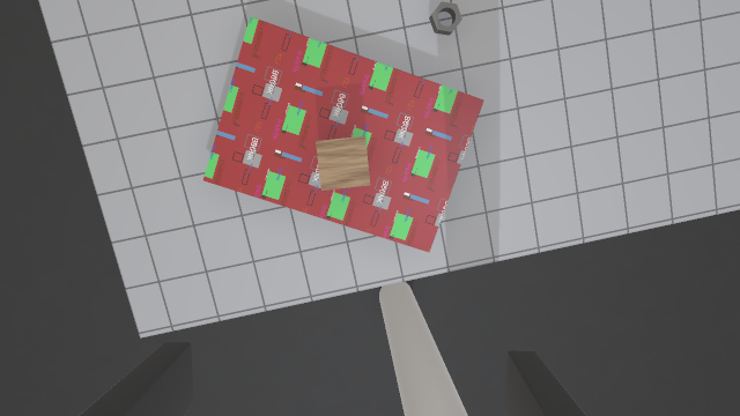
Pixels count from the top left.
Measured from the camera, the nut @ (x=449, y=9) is 42.8 cm away.
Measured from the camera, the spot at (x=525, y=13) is 44.0 cm away.
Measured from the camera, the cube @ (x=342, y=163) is 38.2 cm away.
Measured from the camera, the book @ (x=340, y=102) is 41.6 cm away.
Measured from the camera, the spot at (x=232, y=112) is 41.2 cm away.
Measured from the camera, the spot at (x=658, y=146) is 46.7 cm away.
